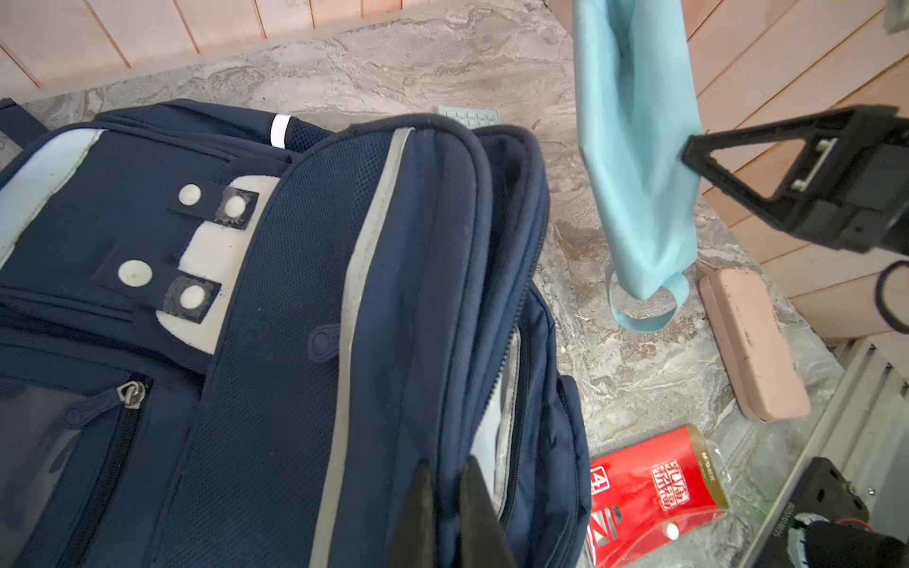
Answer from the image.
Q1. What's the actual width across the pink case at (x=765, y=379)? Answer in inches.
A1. approx. 2.9 inches

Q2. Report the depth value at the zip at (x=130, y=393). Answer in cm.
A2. approx. 18.3 centimeters

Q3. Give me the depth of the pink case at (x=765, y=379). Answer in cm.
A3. approx. 34.8 centimeters

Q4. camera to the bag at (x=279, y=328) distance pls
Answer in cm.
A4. approx. 16.2 centimeters

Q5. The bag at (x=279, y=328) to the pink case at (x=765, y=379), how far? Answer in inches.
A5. approx. 18.9 inches

